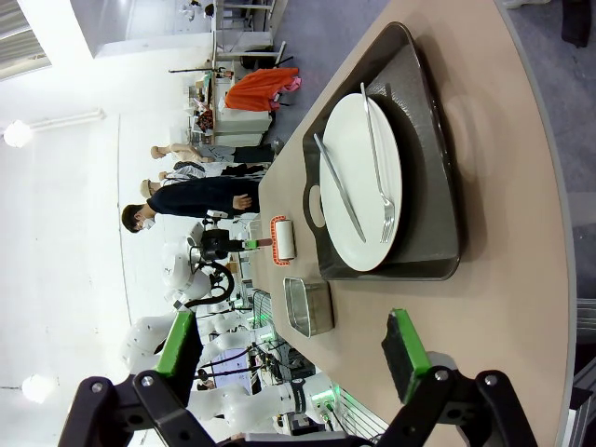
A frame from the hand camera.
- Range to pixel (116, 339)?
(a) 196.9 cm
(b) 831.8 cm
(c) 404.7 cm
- (c)
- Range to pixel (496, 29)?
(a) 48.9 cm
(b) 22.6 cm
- (b)
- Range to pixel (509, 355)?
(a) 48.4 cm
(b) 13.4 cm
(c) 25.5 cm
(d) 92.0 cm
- (c)
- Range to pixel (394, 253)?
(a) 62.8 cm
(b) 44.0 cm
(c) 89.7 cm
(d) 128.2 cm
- (b)
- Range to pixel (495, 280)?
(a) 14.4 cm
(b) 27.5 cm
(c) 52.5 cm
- (b)
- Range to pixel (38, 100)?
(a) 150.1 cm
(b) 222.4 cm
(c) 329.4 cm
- (c)
